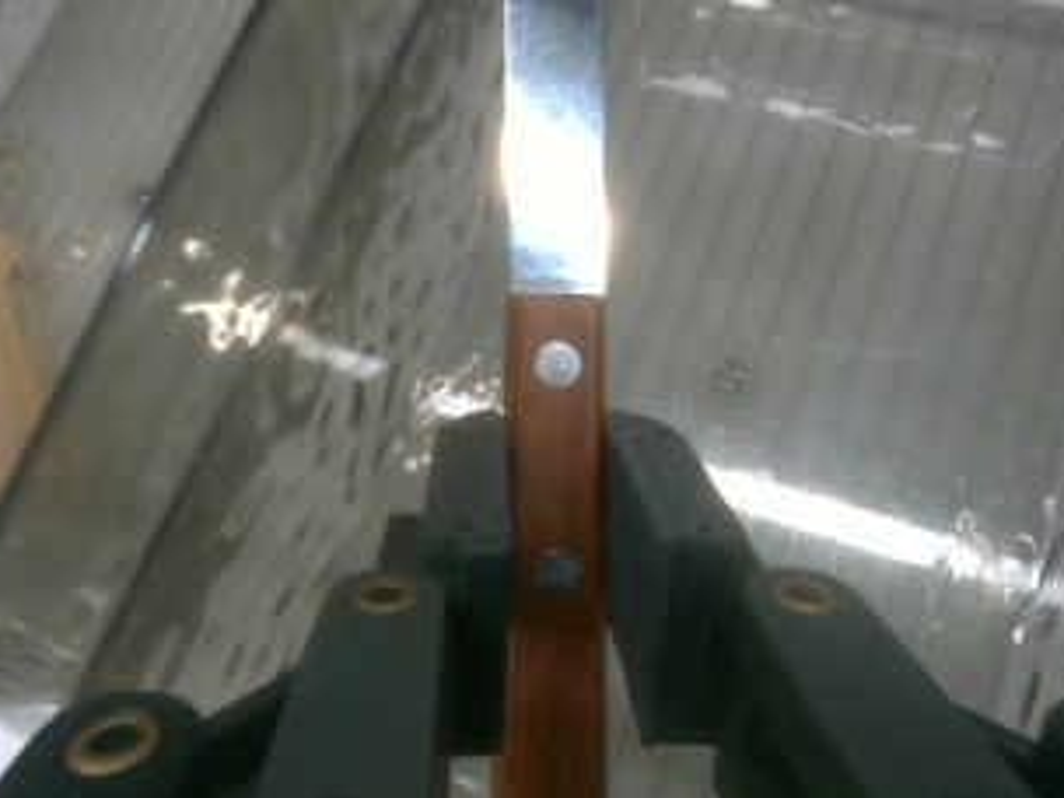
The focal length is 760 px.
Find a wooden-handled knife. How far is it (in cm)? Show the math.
Location: (551, 761)
Opposite edges: (507, 419), (598, 420)
Size in pixels = sqrt((598 - 507)^2 + (420 - 419)^2) = 91 px
Real size ≈ 1.1 cm
Distance = focal length * real size / size in pixels = 760 * 1.1 / 91 = 9.2 cm
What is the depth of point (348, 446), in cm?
19.5
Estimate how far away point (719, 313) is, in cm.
19.2
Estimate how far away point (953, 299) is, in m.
0.183
